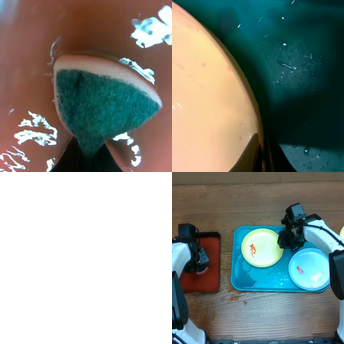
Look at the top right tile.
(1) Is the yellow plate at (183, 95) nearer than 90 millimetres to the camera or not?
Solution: No.
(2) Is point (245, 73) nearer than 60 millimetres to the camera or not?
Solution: No.
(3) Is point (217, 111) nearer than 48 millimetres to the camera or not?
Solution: No.
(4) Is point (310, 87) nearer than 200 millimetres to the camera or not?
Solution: Yes.
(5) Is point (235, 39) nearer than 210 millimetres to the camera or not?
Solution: Yes.
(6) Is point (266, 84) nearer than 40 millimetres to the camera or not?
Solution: No.
